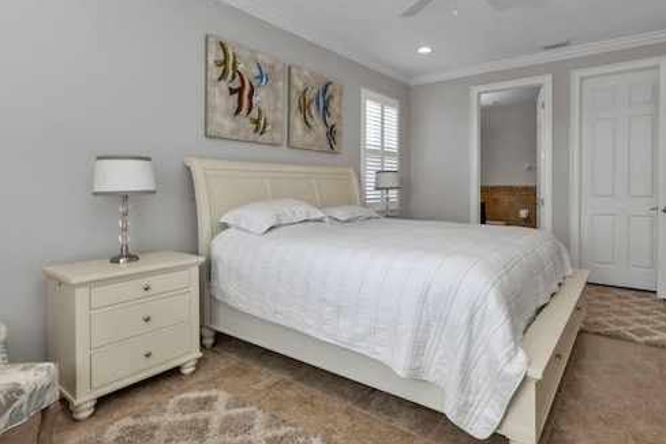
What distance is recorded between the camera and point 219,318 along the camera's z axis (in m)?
2.72

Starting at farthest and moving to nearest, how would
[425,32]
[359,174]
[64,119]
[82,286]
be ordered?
[359,174]
[425,32]
[64,119]
[82,286]

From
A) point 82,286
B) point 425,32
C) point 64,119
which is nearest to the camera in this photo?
point 82,286

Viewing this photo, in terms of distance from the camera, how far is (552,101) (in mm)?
4260

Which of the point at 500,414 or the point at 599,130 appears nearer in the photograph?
the point at 500,414

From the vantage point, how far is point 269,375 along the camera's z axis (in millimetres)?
2360

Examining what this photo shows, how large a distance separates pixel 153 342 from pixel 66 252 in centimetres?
75

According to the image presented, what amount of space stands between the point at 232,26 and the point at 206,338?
95.1 inches

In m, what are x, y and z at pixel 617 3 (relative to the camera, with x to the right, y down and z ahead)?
(2.41, -1.85, 3.02)

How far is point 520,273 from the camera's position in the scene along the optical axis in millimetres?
1807

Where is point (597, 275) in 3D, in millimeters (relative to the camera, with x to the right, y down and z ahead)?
(3005, 596, 4232)

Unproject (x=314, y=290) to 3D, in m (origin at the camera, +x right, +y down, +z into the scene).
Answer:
(-0.09, 0.35, 2.03)

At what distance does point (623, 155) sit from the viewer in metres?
3.98

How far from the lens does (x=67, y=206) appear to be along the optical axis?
89.4 inches

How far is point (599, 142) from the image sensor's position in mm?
4092

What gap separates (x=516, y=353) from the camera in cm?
141

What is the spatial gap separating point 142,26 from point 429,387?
277cm

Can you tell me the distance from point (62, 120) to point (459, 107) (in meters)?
4.33

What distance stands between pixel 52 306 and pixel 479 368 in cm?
212

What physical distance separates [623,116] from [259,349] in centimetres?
436

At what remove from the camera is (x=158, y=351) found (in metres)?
2.20

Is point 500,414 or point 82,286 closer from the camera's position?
point 500,414

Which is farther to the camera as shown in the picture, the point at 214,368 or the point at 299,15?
the point at 299,15
